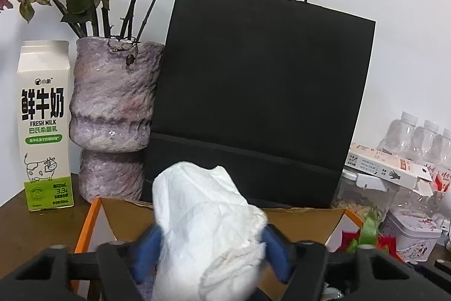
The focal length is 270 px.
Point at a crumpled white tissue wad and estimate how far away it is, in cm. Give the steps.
Position in the image: (207, 212)
Edge pixels: (162, 236), (261, 240)
Apparent span = sqrt((261 - 162)**2 + (240 - 236)**2) = 99 px
Actual span ~ 5.1 cm
Depth = focal length * actual span / apparent span = 270 * 5.1 / 99 = 13.9 cm
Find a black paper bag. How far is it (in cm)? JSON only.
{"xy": [258, 94], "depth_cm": 31.8}
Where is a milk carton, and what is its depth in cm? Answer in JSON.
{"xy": [43, 127], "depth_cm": 30.3}
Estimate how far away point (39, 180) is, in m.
0.32
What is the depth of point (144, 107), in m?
0.34
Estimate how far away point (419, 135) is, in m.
0.41
